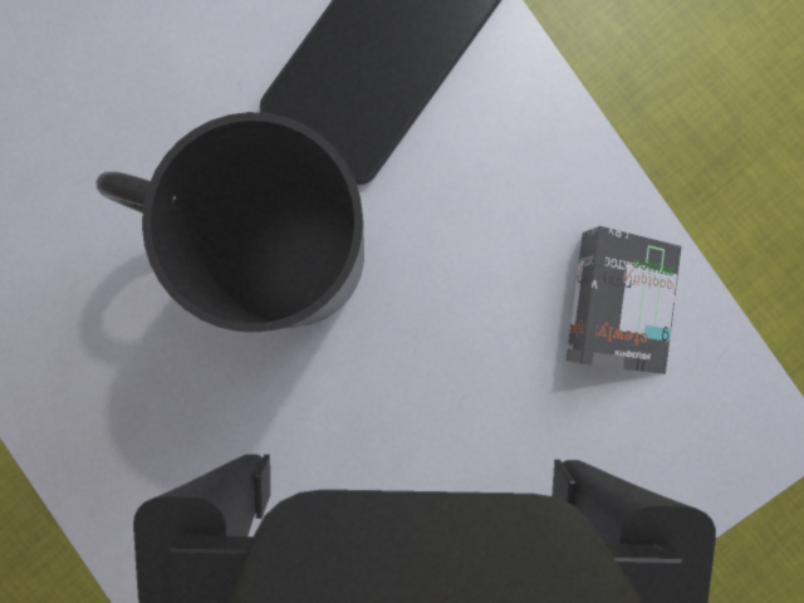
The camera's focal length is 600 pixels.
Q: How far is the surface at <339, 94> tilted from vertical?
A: 90 deg
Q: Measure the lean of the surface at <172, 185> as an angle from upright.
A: 0 deg
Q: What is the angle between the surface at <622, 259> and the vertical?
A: 66 deg
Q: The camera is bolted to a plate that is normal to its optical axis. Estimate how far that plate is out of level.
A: 4 deg
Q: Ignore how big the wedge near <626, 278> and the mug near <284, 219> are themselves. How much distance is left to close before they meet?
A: 112 mm
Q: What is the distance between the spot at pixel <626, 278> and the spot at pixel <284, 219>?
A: 176 mm
